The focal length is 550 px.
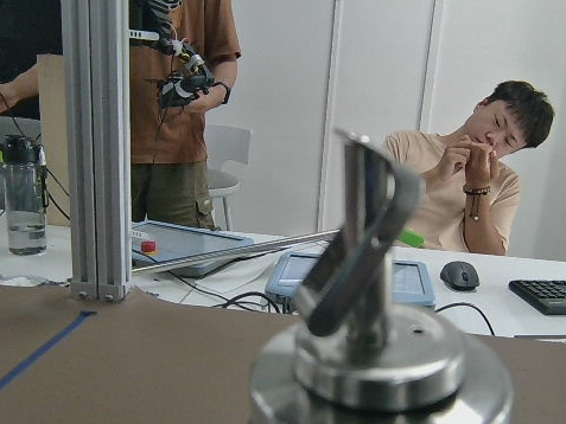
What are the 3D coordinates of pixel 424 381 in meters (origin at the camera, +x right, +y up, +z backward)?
(0.039, -0.047, -0.146)

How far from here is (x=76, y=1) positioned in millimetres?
593

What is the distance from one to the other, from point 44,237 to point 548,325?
99.4 centimetres

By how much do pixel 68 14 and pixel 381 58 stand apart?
199.1 cm

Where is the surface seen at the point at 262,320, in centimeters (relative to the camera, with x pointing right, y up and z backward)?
(-2.4, -12.9, -64.9)

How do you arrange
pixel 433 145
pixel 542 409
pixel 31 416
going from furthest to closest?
pixel 433 145 → pixel 542 409 → pixel 31 416

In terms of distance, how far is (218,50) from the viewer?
1747 mm

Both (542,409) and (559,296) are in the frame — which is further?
(559,296)

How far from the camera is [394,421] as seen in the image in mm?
144

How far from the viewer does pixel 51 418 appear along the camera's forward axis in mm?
450

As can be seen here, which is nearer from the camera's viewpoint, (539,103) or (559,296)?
(559,296)

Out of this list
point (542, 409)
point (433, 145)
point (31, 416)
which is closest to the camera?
point (31, 416)

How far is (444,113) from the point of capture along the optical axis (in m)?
2.421

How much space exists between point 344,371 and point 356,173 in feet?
0.179

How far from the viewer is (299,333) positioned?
16.8 cm

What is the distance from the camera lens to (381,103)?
8.073 feet

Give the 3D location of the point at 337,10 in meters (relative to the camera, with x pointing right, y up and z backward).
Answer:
(0.237, 0.871, -2.392)

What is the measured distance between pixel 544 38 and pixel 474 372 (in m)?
2.508

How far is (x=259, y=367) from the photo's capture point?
16.9 cm

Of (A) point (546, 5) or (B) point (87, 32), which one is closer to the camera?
(B) point (87, 32)

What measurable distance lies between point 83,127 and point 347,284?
0.540 metres

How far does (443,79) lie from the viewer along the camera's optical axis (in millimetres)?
2393

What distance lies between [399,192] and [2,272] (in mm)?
1053
